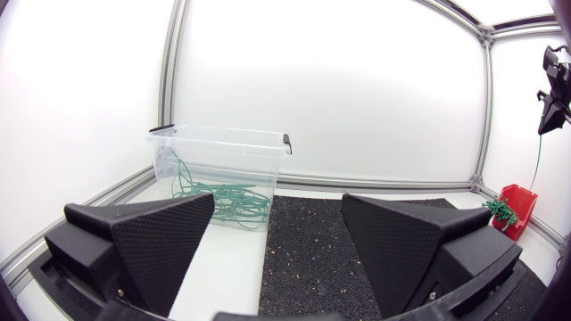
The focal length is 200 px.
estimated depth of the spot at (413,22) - 523 millimeters
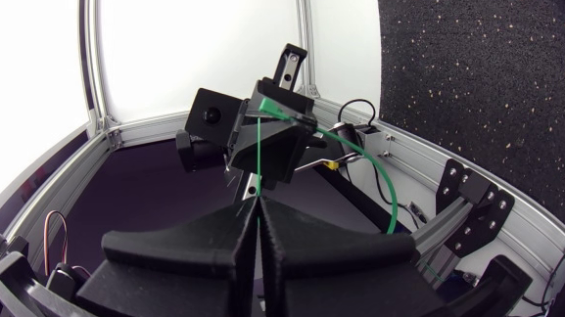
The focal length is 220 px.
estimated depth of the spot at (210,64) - 660 millimeters
